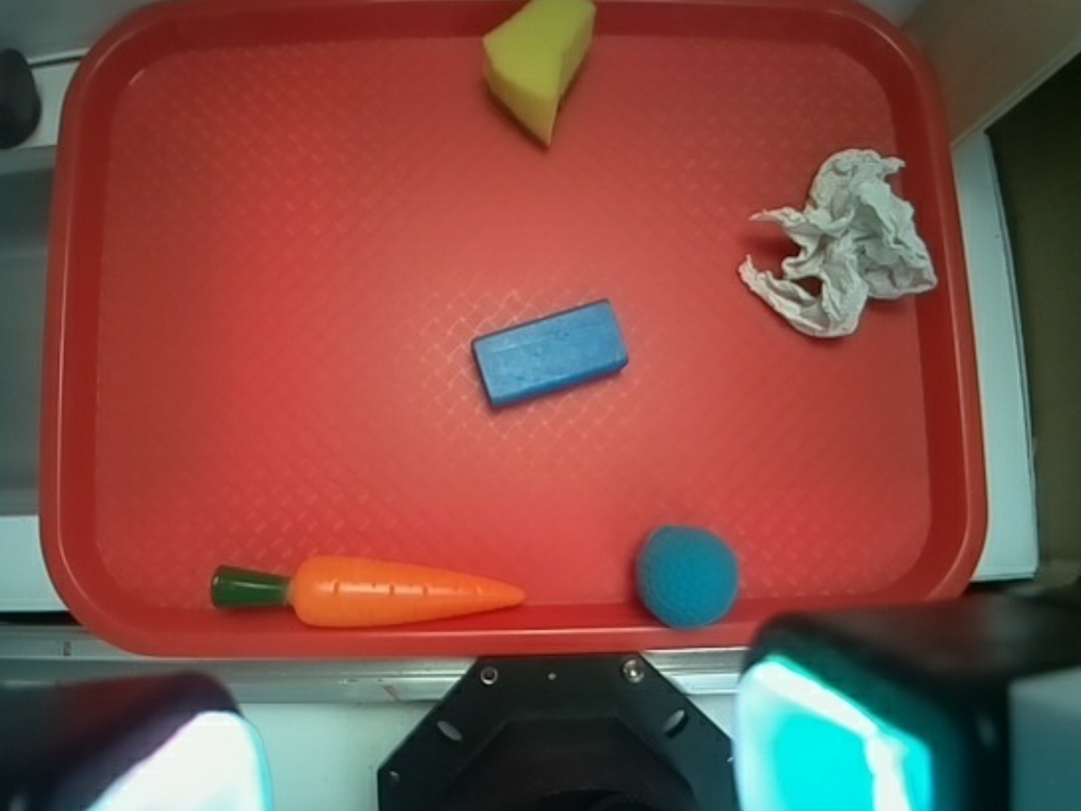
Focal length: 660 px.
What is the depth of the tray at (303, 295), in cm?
28.4
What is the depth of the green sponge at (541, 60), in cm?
28.4
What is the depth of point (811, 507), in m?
0.286
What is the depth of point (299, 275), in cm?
28.6
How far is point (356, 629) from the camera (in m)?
0.260
